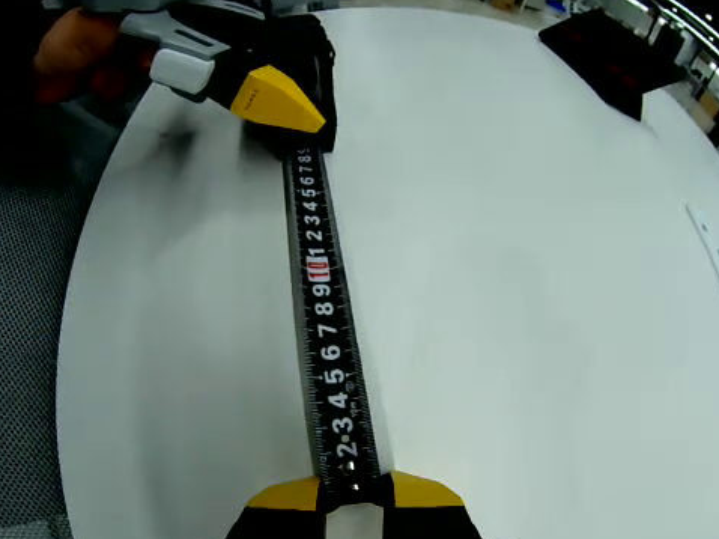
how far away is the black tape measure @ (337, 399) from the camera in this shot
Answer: Roughly 11.8 cm.
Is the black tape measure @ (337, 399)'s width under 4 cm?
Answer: Yes.
